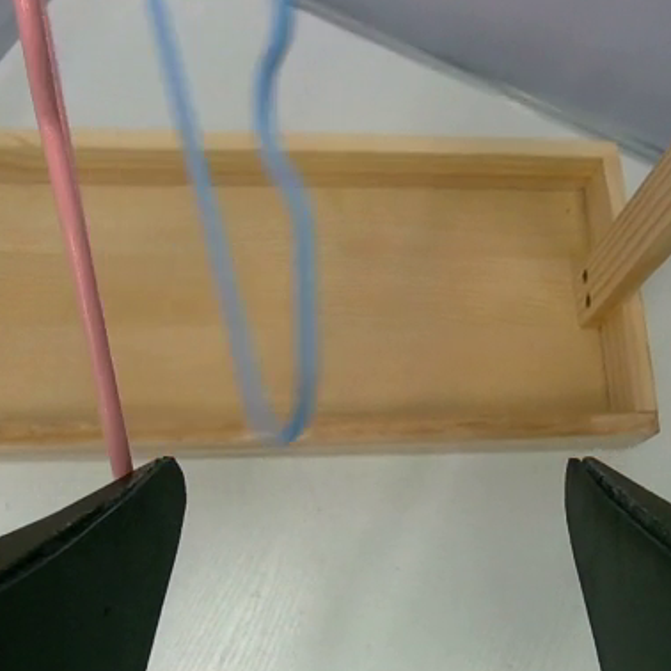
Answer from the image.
Prompt: How much do the fingers need to go left or right to get in line with the wooden tray at (451,238)? Roughly is fine.
Response: 0.04 metres to the right.

Prompt: If the end effector travels 0.2 metres straight along where it's pointed, does it stop short of the wooden tray at (451,238)? Return a boolean.
Response: True

